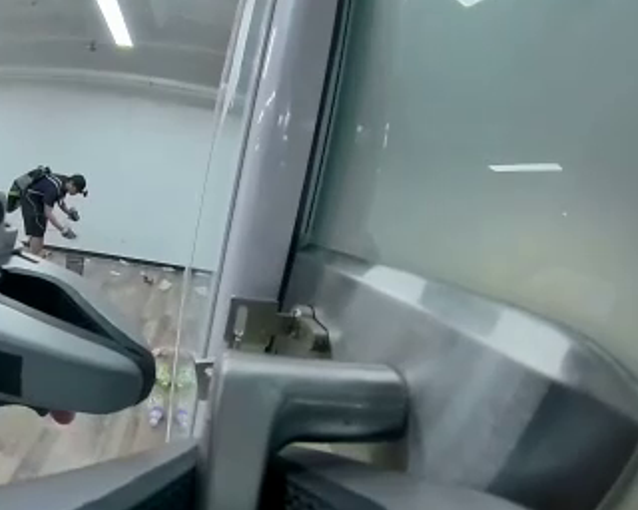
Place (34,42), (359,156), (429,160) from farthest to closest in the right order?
(34,42) → (359,156) → (429,160)

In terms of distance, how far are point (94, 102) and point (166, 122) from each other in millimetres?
1238

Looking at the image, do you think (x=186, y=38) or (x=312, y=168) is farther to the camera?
(x=186, y=38)

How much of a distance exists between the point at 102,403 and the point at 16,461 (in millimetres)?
1515

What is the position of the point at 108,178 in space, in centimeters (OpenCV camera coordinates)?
(-307.2, -127.1, 376.6)

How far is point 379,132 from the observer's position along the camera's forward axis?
160 mm

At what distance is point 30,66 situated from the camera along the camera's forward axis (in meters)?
3.078

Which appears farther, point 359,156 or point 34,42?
point 34,42

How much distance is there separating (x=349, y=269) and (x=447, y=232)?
4.9 cm

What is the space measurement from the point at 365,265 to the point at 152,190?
4658 mm

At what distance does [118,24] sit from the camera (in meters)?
3.324

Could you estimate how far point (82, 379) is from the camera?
0.092 meters

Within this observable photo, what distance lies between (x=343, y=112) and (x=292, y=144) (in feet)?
0.130

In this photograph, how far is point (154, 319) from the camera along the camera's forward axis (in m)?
2.521

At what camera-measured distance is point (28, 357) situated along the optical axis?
0.081 metres

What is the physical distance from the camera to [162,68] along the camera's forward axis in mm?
3834

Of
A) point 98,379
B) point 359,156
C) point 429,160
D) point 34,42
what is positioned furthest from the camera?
point 34,42

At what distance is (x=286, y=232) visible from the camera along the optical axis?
19.8 cm

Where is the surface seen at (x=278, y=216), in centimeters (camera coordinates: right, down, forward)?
(-2.6, -2.6, 19.7)

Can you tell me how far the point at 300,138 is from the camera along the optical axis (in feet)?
0.639

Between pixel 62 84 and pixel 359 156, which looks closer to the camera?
pixel 359 156

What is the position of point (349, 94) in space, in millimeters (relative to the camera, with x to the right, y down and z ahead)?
(23, -102, 191)

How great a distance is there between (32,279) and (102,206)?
4838 millimetres
